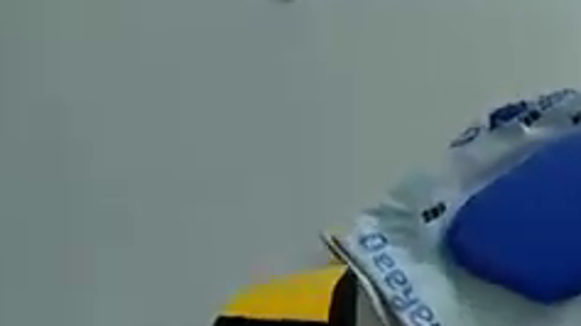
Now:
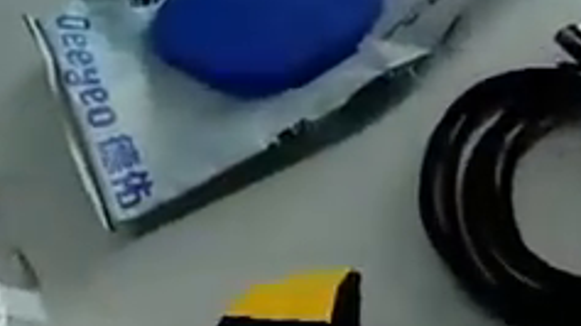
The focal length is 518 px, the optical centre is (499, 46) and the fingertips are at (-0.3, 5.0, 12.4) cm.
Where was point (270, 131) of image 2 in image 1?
out of view
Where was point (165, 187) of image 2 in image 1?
out of view
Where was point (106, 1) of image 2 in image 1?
[400, 218]
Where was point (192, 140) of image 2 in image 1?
out of view
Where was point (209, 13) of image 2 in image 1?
[506, 229]
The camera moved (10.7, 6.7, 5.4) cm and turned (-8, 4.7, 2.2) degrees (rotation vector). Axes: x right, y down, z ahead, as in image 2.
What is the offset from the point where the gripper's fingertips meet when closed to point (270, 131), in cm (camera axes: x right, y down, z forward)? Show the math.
Same point in image 1: out of view, so can't triangulate
Depth by eye ≈ 17.5 cm
Right of the camera ≈ -8.4 cm
Down from the camera ≈ 3.1 cm
Offset = (right, down, depth) - fingertips = (-8.4, 3.1, 17.5) - (-0.3, 5.0, 12.4) = (-8.1, -1.9, 5.1) cm
Is that point where the fingertips would close? no
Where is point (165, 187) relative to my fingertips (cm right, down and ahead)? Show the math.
Same point in image 1: out of view, so can't triangulate
Depth by eye ≈ 15.1 cm
Right of the camera ≈ -11.9 cm
Down from the camera ≈ 5.0 cm
Offset = (right, down, depth) - fingertips = (-11.9, 5.0, 15.1) - (-0.3, 5.0, 12.4) = (-11.6, 0.0, 2.7) cm
Is that point where the fingertips would close? no
